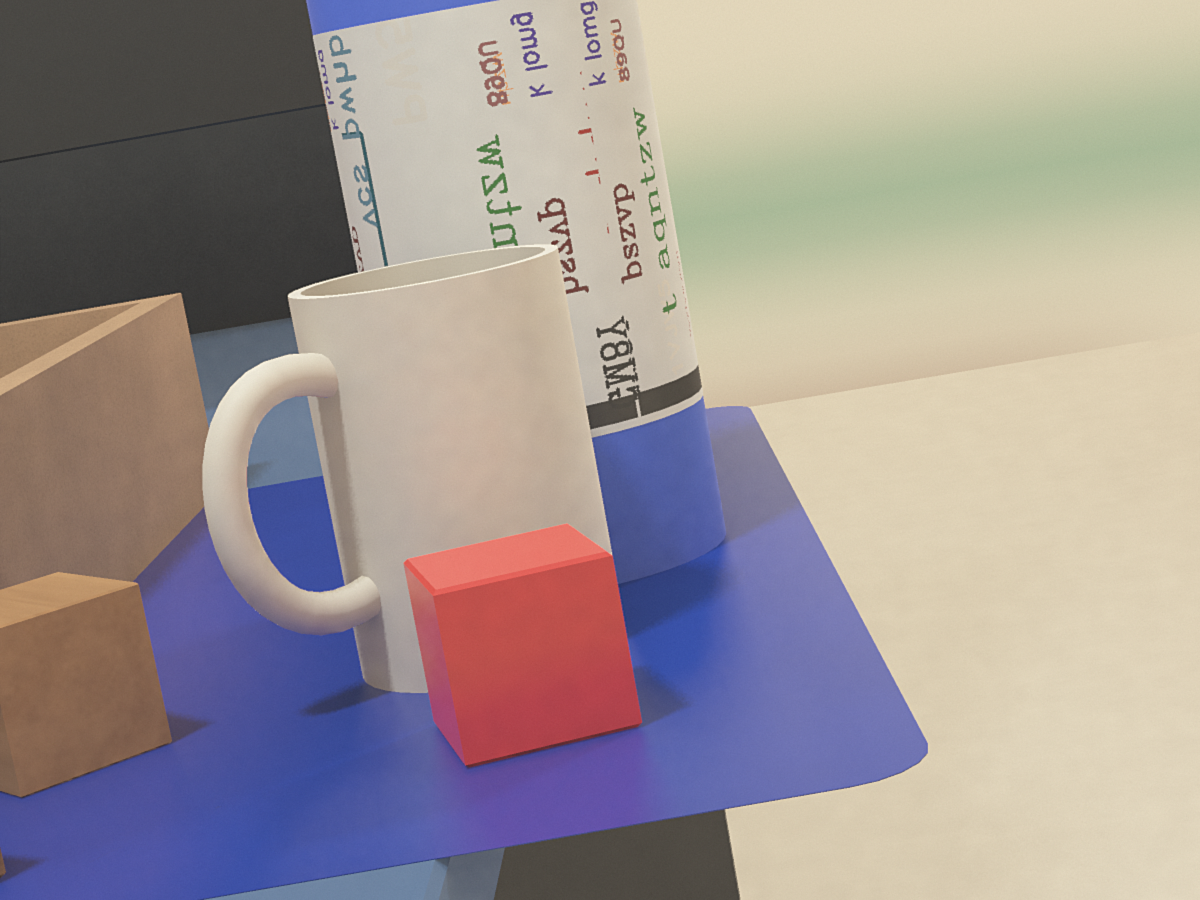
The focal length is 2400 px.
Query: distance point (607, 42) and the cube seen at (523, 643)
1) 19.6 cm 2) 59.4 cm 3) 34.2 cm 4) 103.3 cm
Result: 1
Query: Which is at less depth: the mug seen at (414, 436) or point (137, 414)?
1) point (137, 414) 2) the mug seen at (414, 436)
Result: 2
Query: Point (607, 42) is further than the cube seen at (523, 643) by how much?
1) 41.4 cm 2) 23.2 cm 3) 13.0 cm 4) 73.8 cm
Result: 3
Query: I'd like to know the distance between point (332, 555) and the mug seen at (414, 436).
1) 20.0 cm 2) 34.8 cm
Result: 1
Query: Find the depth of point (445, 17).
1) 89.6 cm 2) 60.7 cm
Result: 2
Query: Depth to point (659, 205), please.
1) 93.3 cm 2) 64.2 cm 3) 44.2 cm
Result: 2
